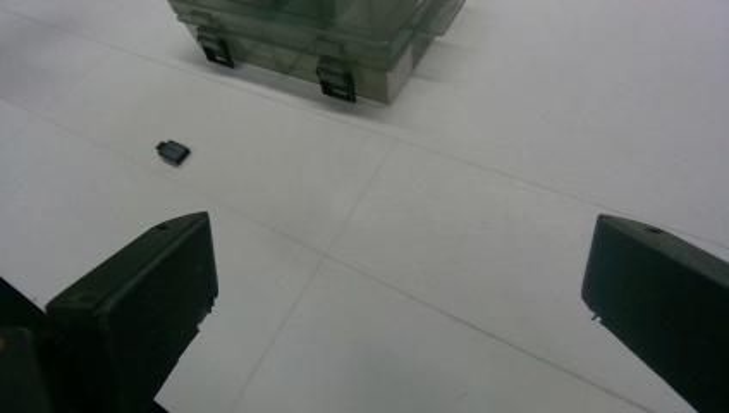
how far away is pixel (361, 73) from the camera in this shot approximately 9.8 inches
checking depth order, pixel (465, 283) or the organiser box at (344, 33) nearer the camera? pixel (465, 283)
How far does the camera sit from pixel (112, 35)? approximately 14.6 inches
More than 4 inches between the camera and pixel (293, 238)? yes
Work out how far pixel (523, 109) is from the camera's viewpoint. approximately 9.9 inches
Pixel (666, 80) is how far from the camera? approximately 9.7 inches
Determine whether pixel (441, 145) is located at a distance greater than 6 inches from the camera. yes
